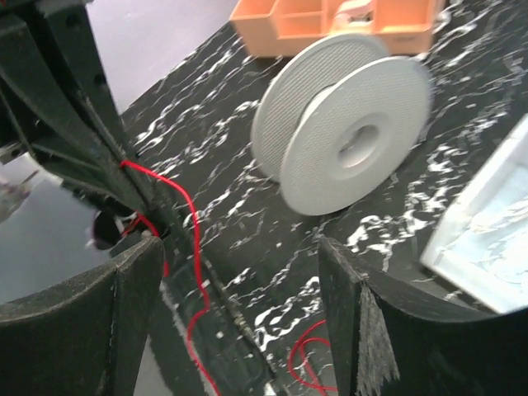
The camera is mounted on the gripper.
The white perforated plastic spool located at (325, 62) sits 36.6 centimetres from the camera.
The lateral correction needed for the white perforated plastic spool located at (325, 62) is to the right.
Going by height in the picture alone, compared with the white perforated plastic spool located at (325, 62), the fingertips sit lower.
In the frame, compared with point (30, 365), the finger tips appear higher.
